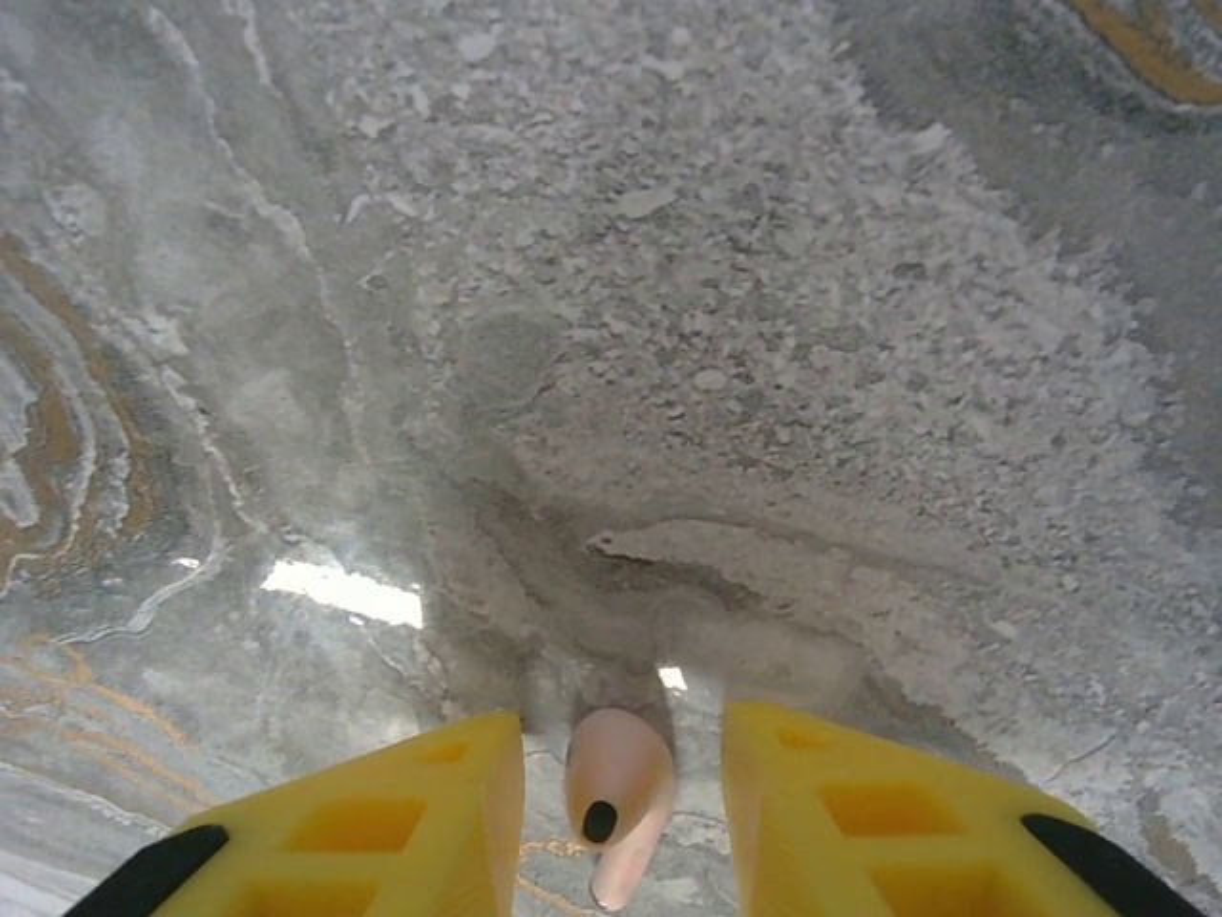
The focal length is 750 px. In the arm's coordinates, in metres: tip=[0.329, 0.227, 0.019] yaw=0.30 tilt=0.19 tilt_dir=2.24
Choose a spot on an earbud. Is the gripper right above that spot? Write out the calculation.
Earbud: pixel (615, 786)
Spot straight below the gripper: (621, 741)
Error right in the image ≈ -0.001 m
Error up in the image ≈ -0.002 m
Image right, in the arm's axes = (cos(yaw), sin(yaw)) = (cos(0.30), sin(0.30)) = (0.955, 0.296)
Image up, in the arm's axes = (-sin(yaw), cos(yaw)) = (-0.296, 0.955)
Move = error right × image right + error up × image up = -0.001 × (0.955, 0.296) + (-0.002) × (-0.296, 0.955) = (0.000, -0.002) m
Goal = tip + move = (0.329, 0.227) + (0.000, -0.002) = (0.329, 0.225) m
Distance to move = √(0.000² + (-0.002)²) = 0.002 m
Lined up (within 0.02 m)? 0.002 < 0.02, so yes
